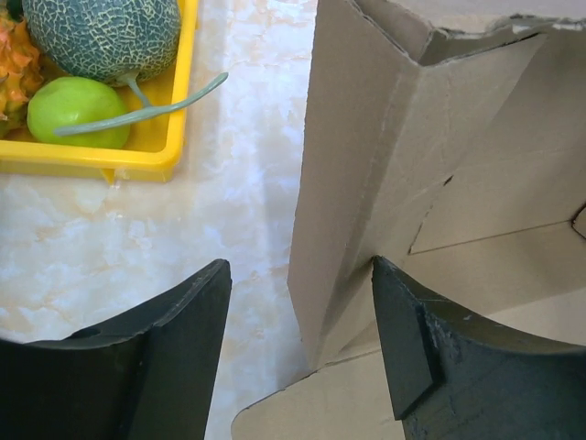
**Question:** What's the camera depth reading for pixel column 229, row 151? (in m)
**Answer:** 0.357

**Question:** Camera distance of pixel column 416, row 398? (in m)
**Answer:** 0.091

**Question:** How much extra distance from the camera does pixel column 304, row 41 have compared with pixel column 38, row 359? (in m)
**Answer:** 0.382

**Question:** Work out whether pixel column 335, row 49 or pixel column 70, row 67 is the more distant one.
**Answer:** pixel column 70, row 67

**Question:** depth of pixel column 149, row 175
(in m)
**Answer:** 0.315

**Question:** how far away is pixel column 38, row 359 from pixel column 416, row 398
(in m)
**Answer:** 0.083

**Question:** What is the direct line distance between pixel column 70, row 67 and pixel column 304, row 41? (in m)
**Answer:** 0.254

